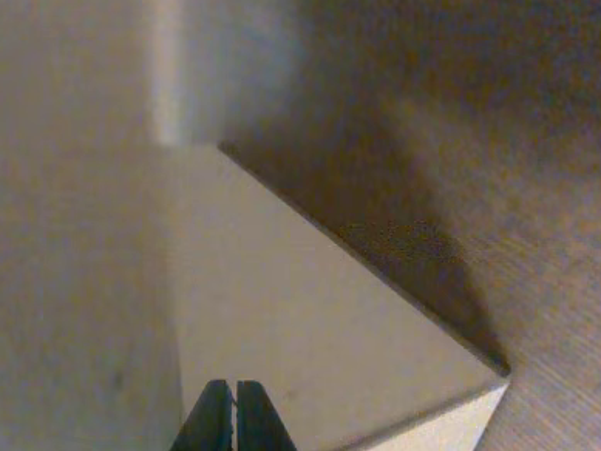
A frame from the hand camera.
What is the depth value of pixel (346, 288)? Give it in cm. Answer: About 17.9 centimeters from the camera.
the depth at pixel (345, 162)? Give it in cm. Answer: Approximately 19.7 centimeters.
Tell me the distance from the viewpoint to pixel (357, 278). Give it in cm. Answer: It's roughly 18.4 centimeters from the lens.
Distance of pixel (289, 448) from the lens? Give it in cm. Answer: Roughly 6.7 centimeters.
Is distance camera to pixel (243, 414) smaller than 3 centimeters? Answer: no
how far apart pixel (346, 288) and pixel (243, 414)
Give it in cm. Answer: About 10.5 centimeters.
